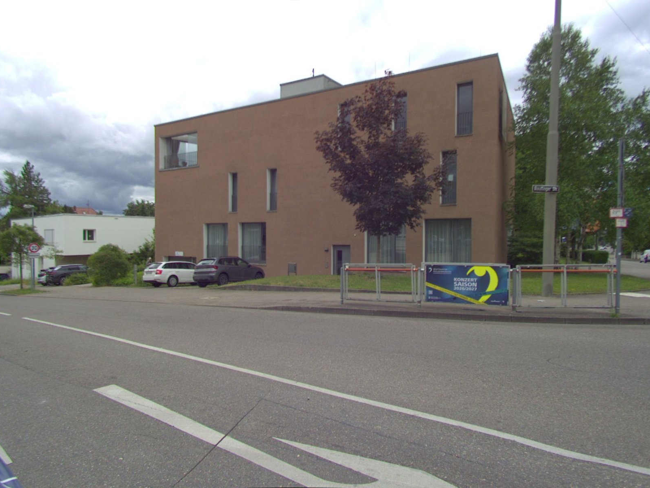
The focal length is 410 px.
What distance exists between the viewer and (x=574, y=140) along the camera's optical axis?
19.1 m

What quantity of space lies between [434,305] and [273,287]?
7.65 m

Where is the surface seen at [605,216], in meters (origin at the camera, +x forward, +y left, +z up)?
(18.52, -12.13, 1.16)

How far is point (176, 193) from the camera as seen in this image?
28.5 meters

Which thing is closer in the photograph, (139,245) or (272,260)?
(272,260)

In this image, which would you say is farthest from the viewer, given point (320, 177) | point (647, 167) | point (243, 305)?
point (320, 177)

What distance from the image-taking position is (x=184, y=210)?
28.2 meters

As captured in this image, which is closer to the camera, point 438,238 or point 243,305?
point 243,305

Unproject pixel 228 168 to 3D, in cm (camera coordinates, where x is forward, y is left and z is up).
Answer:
(2622, 635, 484)

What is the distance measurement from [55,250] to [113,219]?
9542 mm

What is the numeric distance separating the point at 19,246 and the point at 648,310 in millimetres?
31643

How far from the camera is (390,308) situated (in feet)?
32.4

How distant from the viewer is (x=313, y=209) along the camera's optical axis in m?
23.4

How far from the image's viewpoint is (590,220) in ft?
61.2

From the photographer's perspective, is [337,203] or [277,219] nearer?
[337,203]

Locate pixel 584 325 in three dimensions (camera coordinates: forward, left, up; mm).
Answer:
(8061, -4907, -1499)

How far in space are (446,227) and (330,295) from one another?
10334 millimetres

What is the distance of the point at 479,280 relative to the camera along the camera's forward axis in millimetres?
9630

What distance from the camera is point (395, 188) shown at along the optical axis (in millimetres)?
14858

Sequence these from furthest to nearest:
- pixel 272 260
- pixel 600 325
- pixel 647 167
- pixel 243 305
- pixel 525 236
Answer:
pixel 525 236 > pixel 272 260 > pixel 647 167 > pixel 243 305 > pixel 600 325

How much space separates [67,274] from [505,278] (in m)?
33.7

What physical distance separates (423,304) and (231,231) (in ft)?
60.1

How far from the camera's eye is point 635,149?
1915 centimetres
